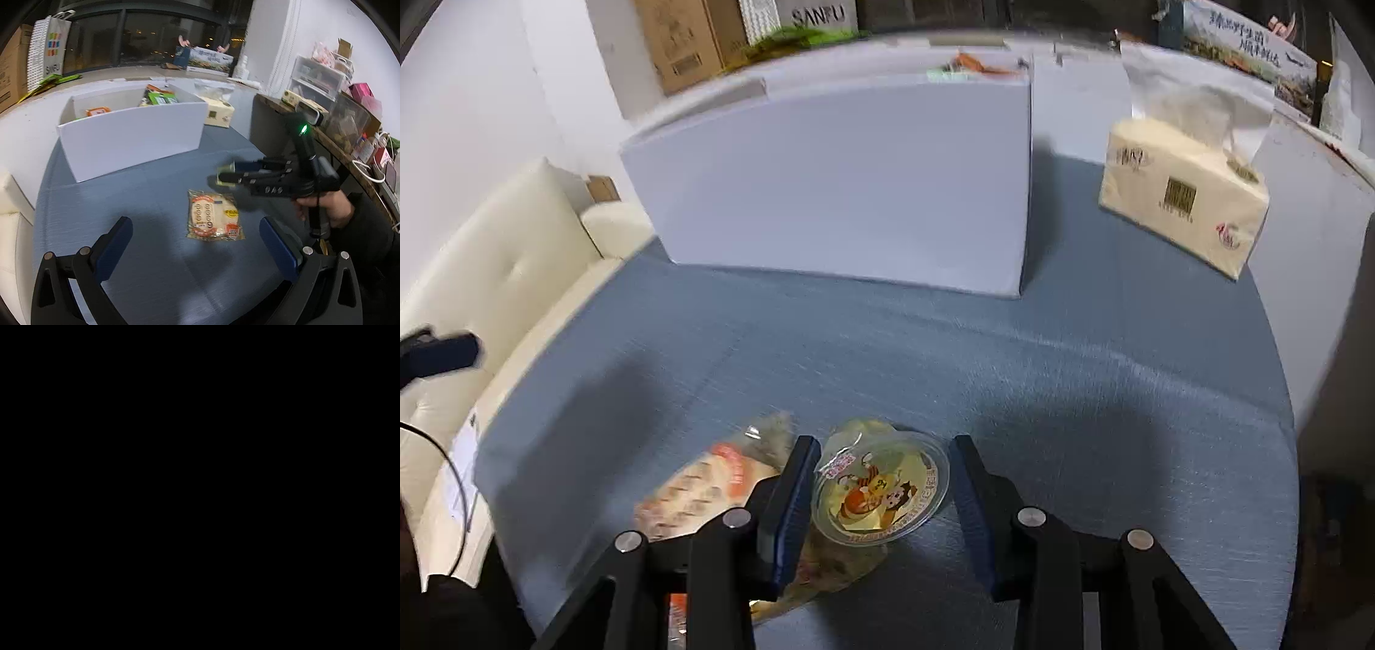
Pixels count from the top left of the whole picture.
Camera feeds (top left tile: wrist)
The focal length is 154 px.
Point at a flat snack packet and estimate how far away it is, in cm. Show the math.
Pixel: (214, 214)
Endpoints: (188, 214), (239, 216)
Size in pixels = √((239 - 188)² + (216 - 214)²) = 51 px
Physical size ≈ 7.8 cm
Distance from the camera = focal length × physical size / size in pixels = 154 × 7.8 / 51 = 23.6 cm
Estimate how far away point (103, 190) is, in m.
0.228
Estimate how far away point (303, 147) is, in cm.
14.5
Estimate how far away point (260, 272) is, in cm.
17.7
